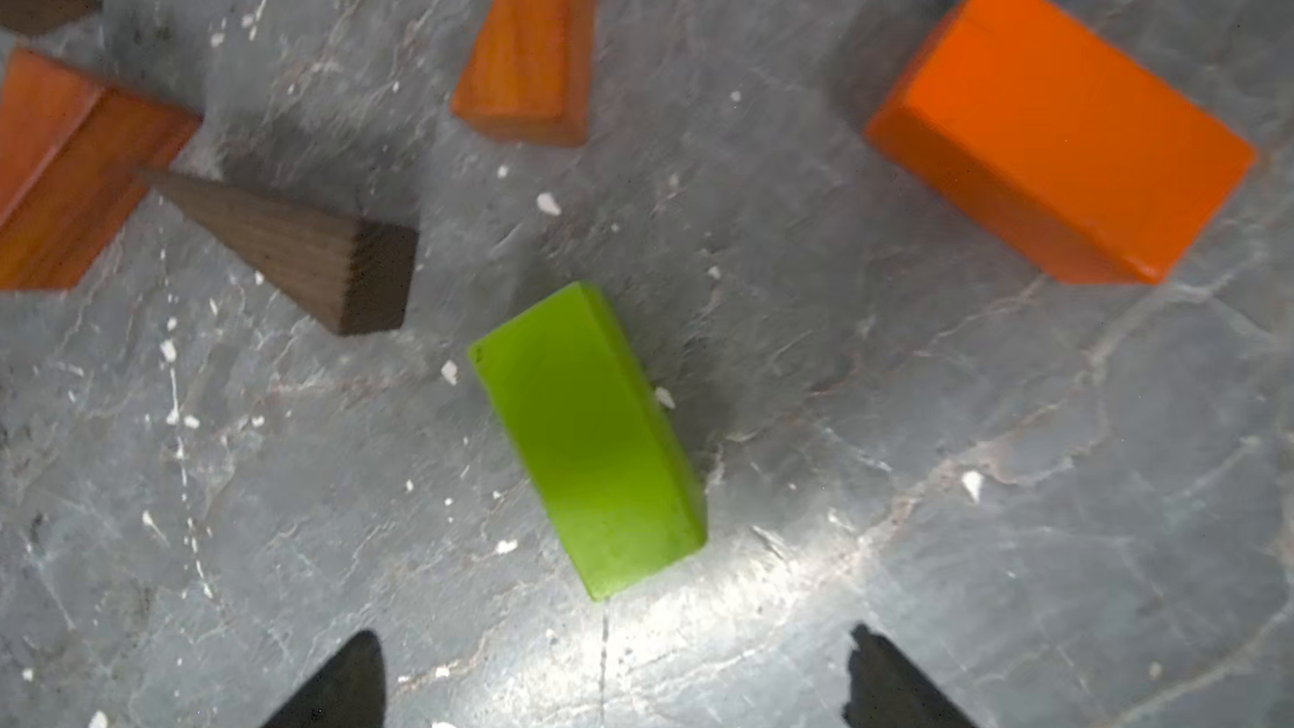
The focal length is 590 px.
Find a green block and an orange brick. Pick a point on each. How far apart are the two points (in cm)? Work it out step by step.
Green block: pixel (562, 374), depth ~ 13.0 cm
Orange brick: pixel (1029, 122), depth ~ 11.6 cm
Offset across the image ~ 10.5 cm
Depth offset = 13.0 - 11.6 = 1.4 cm
Distance = sqrt(offset across the image**2 + depth offset**2) = sqrt(10.5**2 + 1.4**2) = 10.6 cm
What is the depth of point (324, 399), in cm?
16.6
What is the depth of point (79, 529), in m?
0.177
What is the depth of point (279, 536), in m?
0.170
